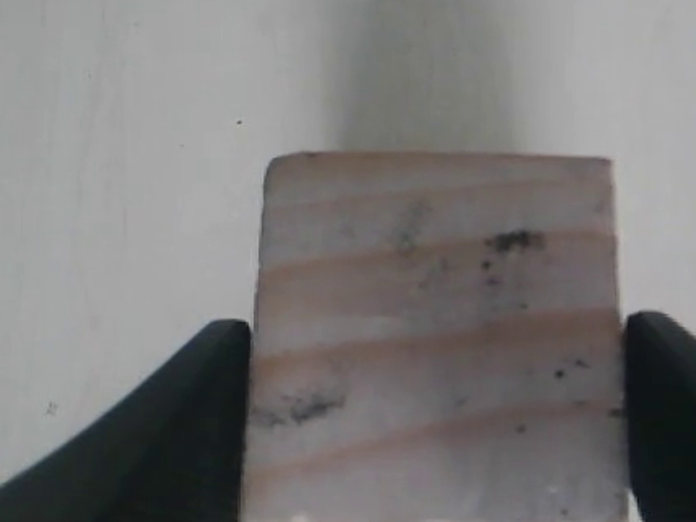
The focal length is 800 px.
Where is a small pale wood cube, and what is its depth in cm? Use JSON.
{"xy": [436, 386], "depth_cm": 10.3}
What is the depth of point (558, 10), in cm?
32.8
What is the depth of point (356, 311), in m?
0.105
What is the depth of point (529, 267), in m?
0.107
